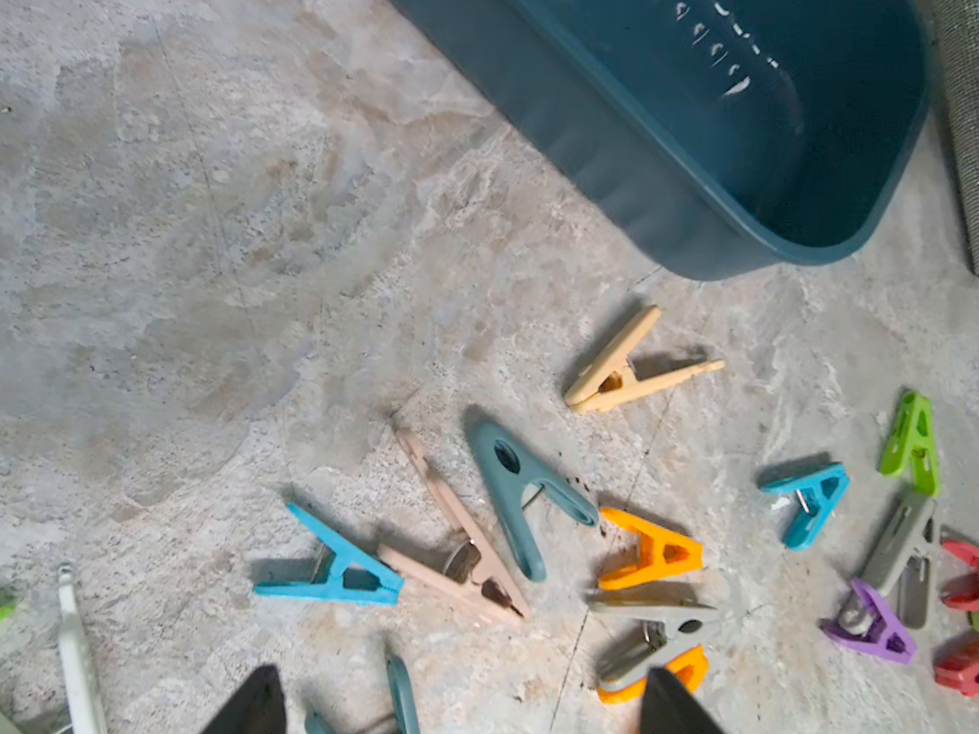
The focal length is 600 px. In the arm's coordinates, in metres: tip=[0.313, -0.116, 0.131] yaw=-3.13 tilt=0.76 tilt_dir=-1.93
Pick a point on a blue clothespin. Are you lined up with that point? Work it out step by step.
Blue clothespin: at (326, 587)
Going straight down, the gripper lands at: (352, 580)
Error right in the image: about -0.009 m
Error up in the image: about -0.002 m
Image right, in the arm's axes = (cos(yaw), sin(yaw)) = (cos(-3.13), sin(-3.13)) = (-1.000, -0.012)
Image up, in the arm's axes = (-sin(yaw), cos(yaw)) = (0.012, -1.000)
Move = error right * image right + error up * image up = -0.009 * (-1.000, -0.012) + (-0.002) * (0.012, -1.000) = (0.009, 0.002) m
Goal = tip + move = (0.313, -0.116) + (0.009, 0.002) = (0.322, -0.114) m
Distance to move = sqrt(0.009^2 + 0.002^2) = 0.009 m
Lined up (within 0.02 m)? 0.009 < 0.02, so yes
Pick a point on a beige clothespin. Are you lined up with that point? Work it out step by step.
Beige clothespin: at (608, 385)
Going straight down, the gripper lands at: (352, 580)
Error right in the image: about 0.103 m
Error up in the image: about 0.067 m
Image right, in the arm's axes = (cos(yaw), sin(yaw)) = (cos(-3.13), sin(-3.13)) = (-1.000, -0.012)
Image up, in the arm's axes = (-sin(yaw), cos(yaw)) = (0.012, -1.000)
Move = error right * image right + error up * image up = 0.103 * (-1.000, -0.012) + 0.067 * (0.012, -1.000) = (-0.102, -0.068) m
Goal = tip + move = (0.313, -0.116) + (-0.102, -0.068) = (0.211, -0.184) m
Distance to move = sqrt((-0.102)^2 + (-0.068)^2) = 0.123 m
Lined up (within 0.02 m)? 0.123 >= 0.02, so no
